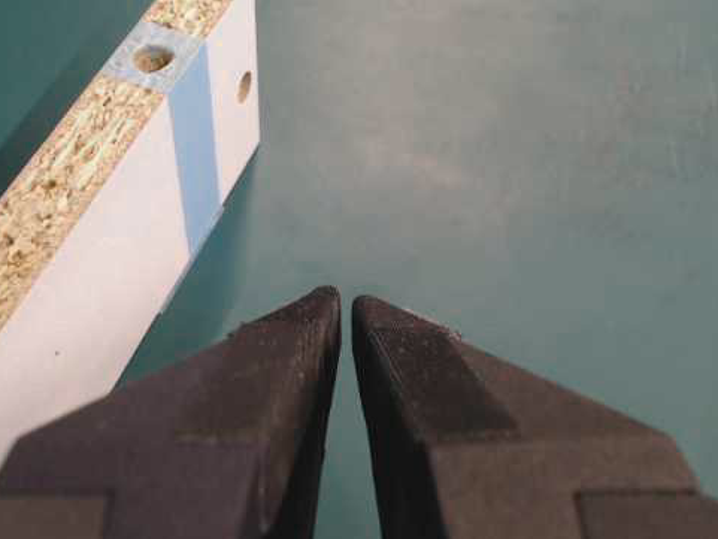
Question: distance camera the spot at (248,72)
Reply in plain English.
Answer: The camera is separated from the spot at (248,72) by 21.6 centimetres.

Question: Need the farther of the spot at (711,38) and the spot at (609,354) from the camera. Reply in plain English.
Answer: Between the spot at (711,38) and the spot at (609,354), the object deeper in the scene is the spot at (711,38).

Question: Can you measure the spot at (248,72) to the spot at (366,263)? Reply in plain English.
Answer: Going straight from the spot at (248,72) to the spot at (366,263) covers 5.2 centimetres.

Question: Compute the depth of the spot at (690,135) in camera coordinates. Reply in plain English.
Answer: The spot at (690,135) is at a depth of 25.2 centimetres.

